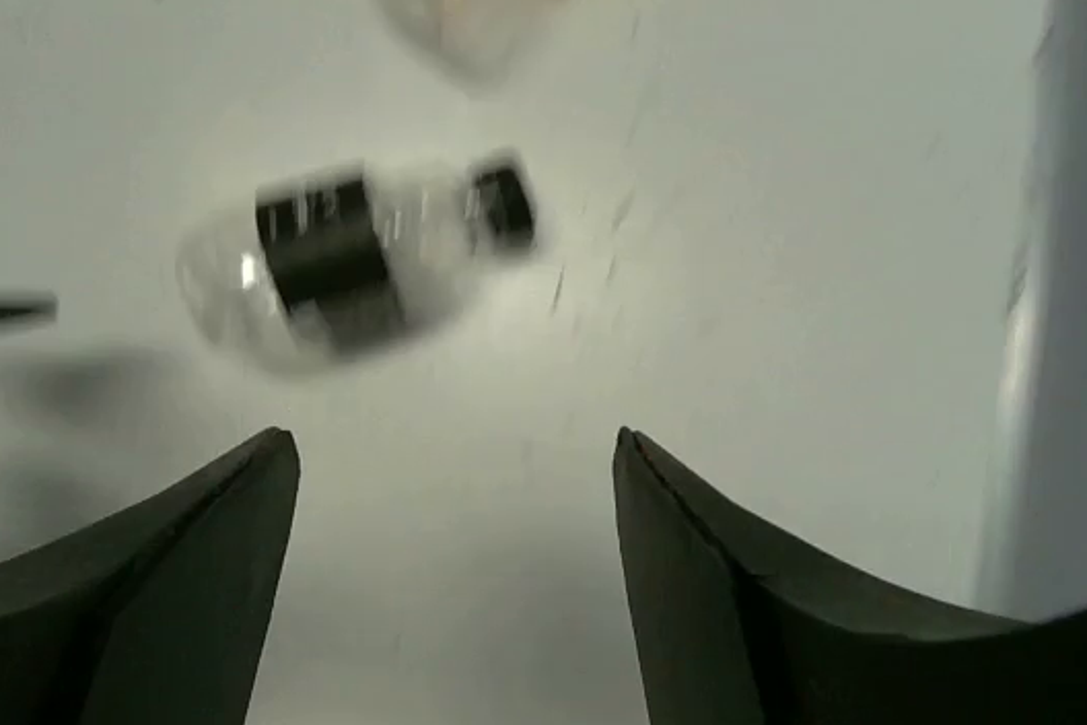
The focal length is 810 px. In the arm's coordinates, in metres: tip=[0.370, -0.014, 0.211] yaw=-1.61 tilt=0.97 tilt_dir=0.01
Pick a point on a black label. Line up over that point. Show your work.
Black label: pixel (326, 258)
Where the gripper would land: (509, 436)
Offset right in the picture ≈ -0.065 m
Offset up in the picture ≈ 0.066 m
Picture right, in the arm's axes = (cos(yaw), sin(yaw)) = (cos(-1.61), sin(-1.61)) = (-0.039, -0.999)
Picture up, in the arm's axes = (-sin(yaw), cos(yaw)) = (0.999, -0.039)
Move = offset right · picture right + offset up · picture up = -0.065 · (-0.039, -0.999) + 0.066 · (0.999, -0.039) = (0.068, 0.062) m
Goal = tip + move = (0.370, -0.014) + (0.068, 0.062) = (0.438, 0.048) m
Distance to move = √(0.068² + 0.062²) = 0.092 m
Already lined up (within 0.02 m)? 0.092 ≥ 0.02, so no
